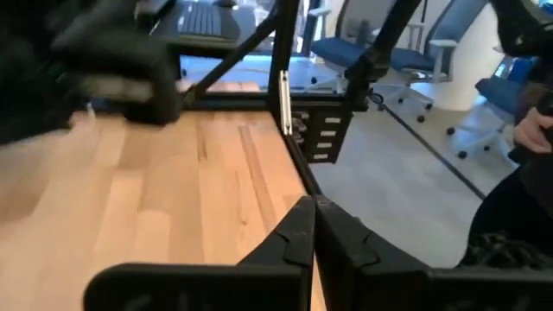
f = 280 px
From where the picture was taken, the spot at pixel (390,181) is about 206.3cm away.
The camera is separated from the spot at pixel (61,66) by 15.6cm.
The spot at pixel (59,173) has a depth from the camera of 47.3cm.
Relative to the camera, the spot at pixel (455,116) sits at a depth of 325.5cm.
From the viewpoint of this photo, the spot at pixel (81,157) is 51.1cm away.
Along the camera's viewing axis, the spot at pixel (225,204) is 47.8cm out.
